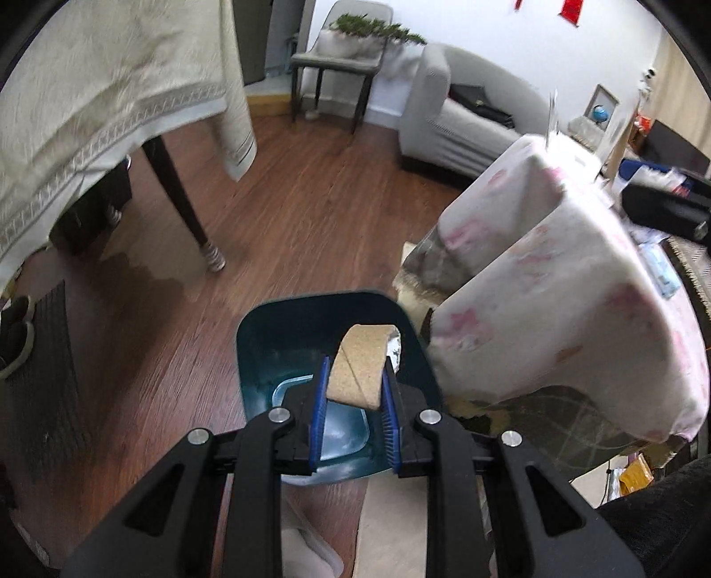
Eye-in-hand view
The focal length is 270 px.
Input: Relative to the camera, is the dark teal bin near (285, 329) nearer than point (363, 67)?
Output: Yes.
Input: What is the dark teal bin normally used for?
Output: It is normally used for holding trash.
Input: How far is the flattened cardboard tube near (360, 363) away from point (423, 473)? Round it. Don't use digits.
Output: Six centimetres.
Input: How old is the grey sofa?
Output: Can't tell from the photo.
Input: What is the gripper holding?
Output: A brown cardboard-like piece.
